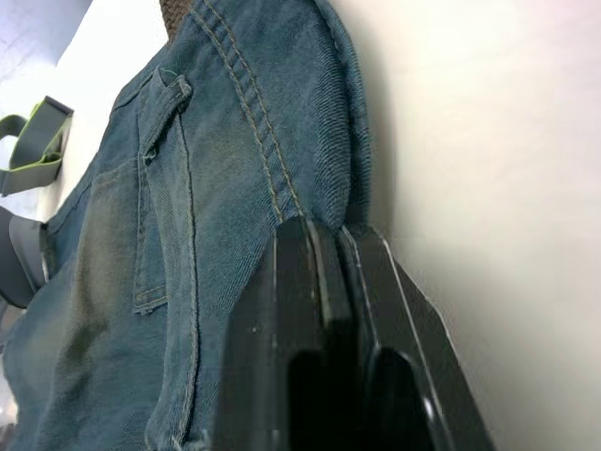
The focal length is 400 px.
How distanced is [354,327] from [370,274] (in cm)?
1.0

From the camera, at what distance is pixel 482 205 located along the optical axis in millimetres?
90

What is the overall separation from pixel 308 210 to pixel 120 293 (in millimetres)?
125

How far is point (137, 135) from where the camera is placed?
21.4 cm

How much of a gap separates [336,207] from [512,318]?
0.044 metres

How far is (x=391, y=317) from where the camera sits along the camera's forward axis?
0.060 meters

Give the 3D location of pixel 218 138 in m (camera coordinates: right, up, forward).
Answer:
(-0.029, 0.031, 0.139)

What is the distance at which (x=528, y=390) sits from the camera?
0.077m

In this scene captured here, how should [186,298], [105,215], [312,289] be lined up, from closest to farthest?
1. [312,289]
2. [186,298]
3. [105,215]

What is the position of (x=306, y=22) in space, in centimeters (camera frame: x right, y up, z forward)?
(0.2, 5.9, 11.4)

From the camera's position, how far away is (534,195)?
3.30 inches

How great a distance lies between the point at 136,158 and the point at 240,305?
17.5 cm

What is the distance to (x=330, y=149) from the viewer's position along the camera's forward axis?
0.095 meters

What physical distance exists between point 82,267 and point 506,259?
0.639 feet

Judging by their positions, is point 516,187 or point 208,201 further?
point 208,201

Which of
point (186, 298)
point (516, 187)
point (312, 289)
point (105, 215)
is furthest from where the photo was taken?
point (105, 215)

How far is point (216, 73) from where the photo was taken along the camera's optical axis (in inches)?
5.97

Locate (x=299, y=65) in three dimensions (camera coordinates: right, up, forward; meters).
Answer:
(0.000, 0.046, 0.113)

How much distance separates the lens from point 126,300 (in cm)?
17.8

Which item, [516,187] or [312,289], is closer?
[312,289]

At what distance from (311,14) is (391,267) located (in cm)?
8.3

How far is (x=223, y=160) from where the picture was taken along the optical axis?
133mm

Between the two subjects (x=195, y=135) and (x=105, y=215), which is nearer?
(x=195, y=135)
